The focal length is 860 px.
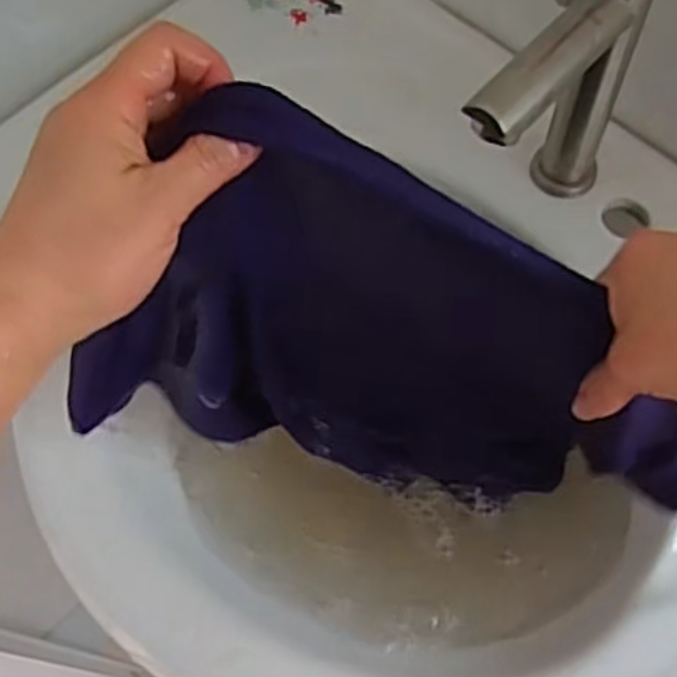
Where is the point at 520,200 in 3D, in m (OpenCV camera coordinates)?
(0.116, -0.088, 0.547)

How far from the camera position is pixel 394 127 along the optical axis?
559mm

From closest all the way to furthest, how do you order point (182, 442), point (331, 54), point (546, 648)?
point (546, 648) < point (182, 442) < point (331, 54)

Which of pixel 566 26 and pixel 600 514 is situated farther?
pixel 600 514

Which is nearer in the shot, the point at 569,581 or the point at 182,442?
the point at 569,581

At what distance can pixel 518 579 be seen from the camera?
467 mm

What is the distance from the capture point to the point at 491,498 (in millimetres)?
493

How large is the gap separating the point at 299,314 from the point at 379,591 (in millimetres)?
166

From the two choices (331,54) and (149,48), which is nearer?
(149,48)

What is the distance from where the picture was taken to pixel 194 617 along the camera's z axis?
453mm

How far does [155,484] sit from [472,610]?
0.638 feet

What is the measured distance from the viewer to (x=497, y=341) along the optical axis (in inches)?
15.55

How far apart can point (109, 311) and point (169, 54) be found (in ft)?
0.30

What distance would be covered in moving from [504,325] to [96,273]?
18.5 cm

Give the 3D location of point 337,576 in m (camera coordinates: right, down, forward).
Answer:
(-0.001, 0.132, 0.476)

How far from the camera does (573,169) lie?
0.52m

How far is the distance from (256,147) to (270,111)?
0.53 inches

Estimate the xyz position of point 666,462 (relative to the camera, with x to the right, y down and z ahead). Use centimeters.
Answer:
(16.2, 6.1, 41.8)

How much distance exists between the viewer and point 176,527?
0.49 m

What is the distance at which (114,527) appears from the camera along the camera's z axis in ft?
1.57

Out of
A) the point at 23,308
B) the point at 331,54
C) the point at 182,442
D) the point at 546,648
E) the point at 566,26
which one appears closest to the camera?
the point at 23,308

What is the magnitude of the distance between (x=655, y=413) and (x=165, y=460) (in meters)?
0.28

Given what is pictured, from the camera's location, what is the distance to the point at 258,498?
1.660 feet
